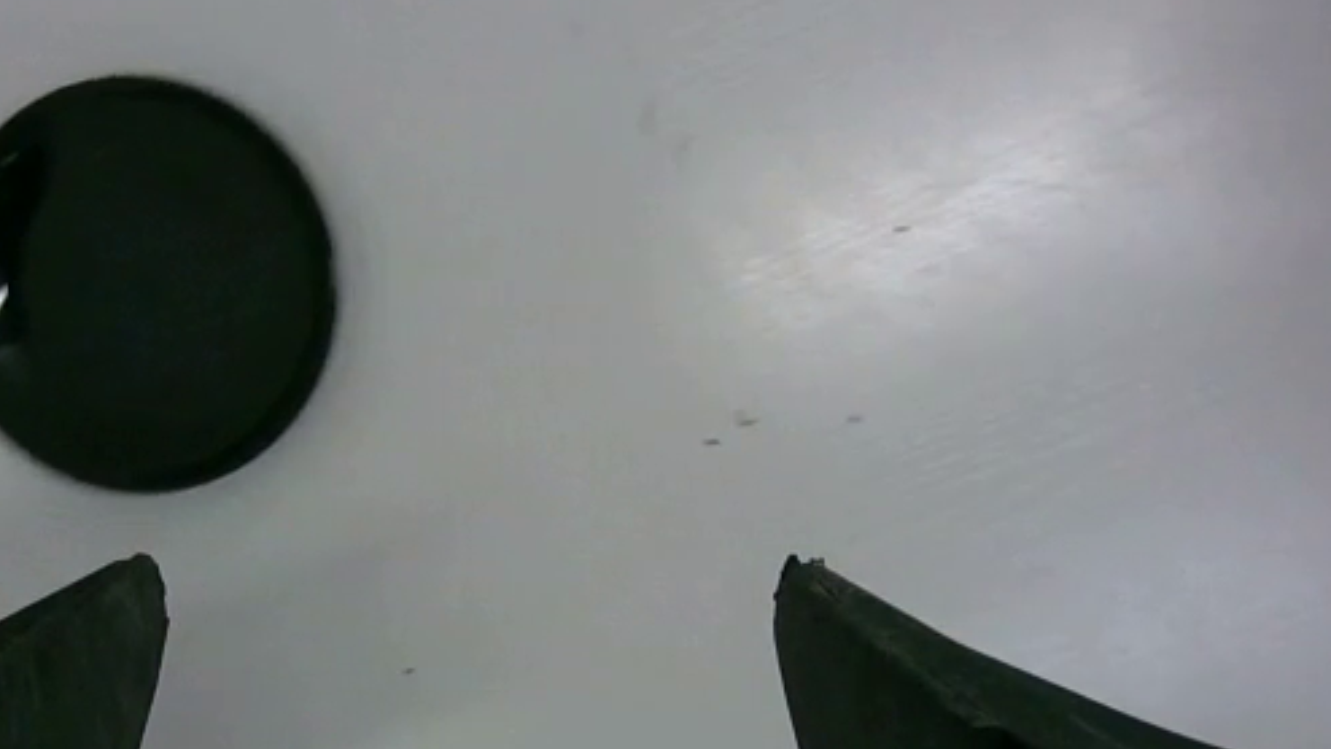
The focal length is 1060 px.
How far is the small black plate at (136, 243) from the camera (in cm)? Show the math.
True size ≈ 14.8 cm
Opposite edges: (138, 79), (138, 489)
Apparent size = 489 - 79 = 410 px
Distance = focal length * true size / apparent size = 1060 * 14.8 / 410 = 38.3 cm
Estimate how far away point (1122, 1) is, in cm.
36.7
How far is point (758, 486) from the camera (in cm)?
39.2
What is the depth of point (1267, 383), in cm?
37.6
